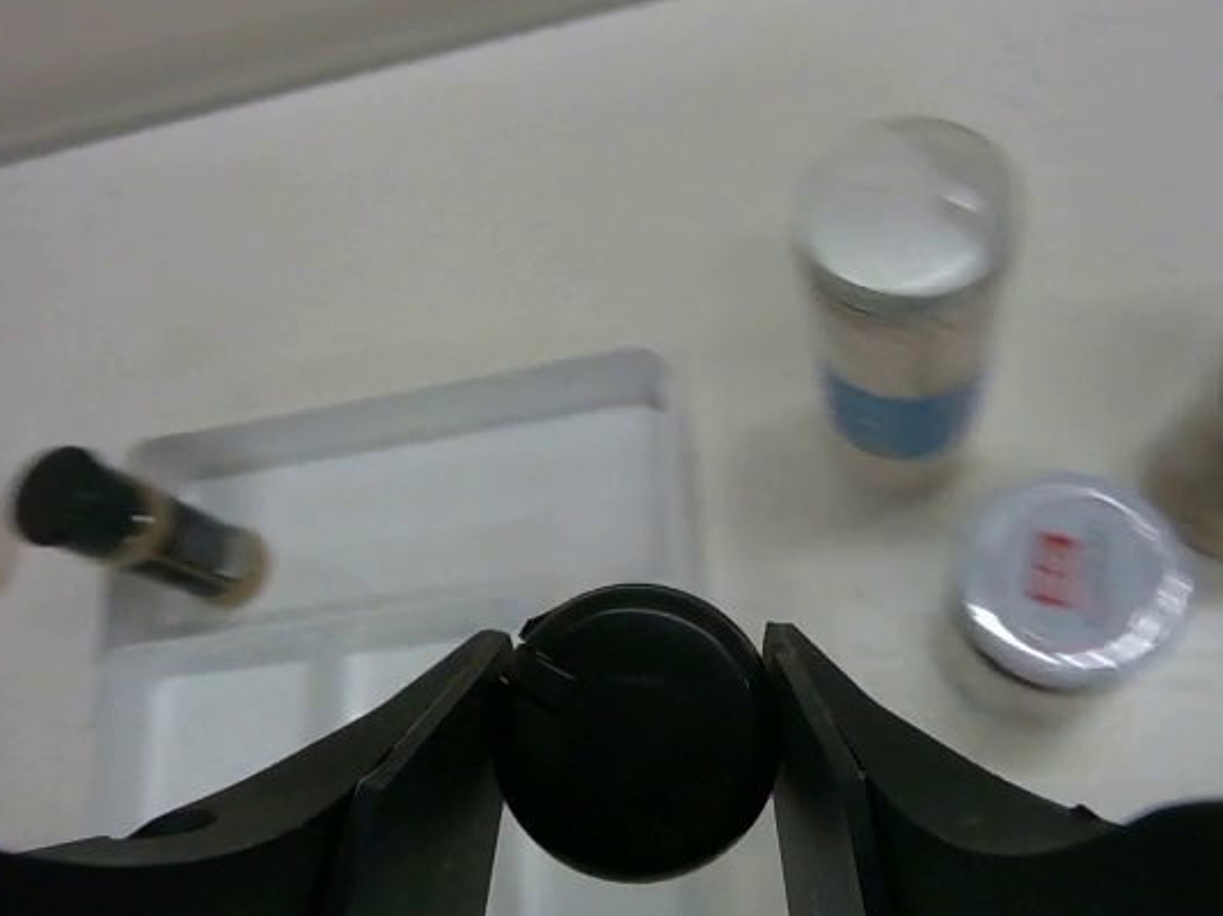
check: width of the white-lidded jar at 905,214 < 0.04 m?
No
